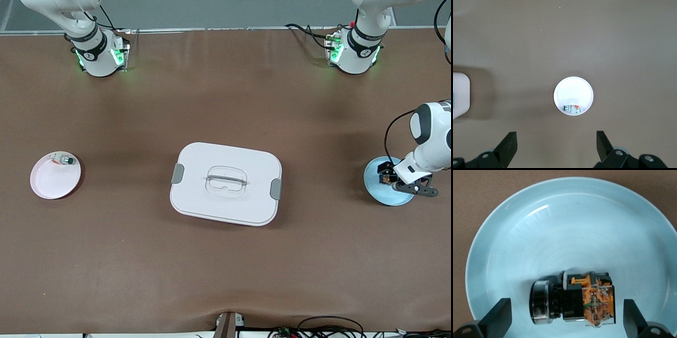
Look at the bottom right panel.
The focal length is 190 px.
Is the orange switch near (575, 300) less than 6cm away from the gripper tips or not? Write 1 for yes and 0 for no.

1

